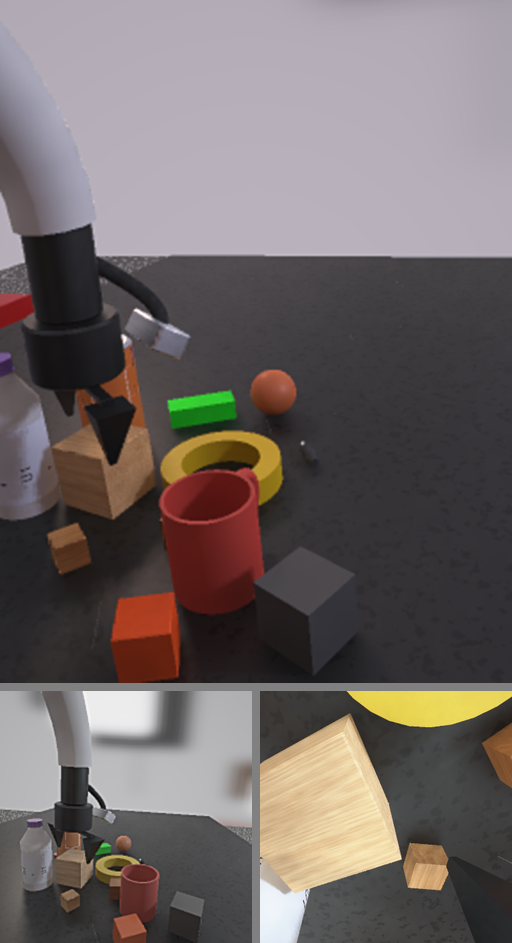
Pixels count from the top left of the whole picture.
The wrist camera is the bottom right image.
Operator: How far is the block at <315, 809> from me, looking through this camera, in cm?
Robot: 8.7 centimetres
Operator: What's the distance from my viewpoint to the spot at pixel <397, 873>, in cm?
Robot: 19.5 centimetres
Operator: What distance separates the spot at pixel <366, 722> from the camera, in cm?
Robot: 13.1 centimetres
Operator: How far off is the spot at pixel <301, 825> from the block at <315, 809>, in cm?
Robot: 1.1 centimetres
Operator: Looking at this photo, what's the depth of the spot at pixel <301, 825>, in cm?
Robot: 8.9 centimetres
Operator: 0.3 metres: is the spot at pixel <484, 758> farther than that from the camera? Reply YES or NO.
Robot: NO
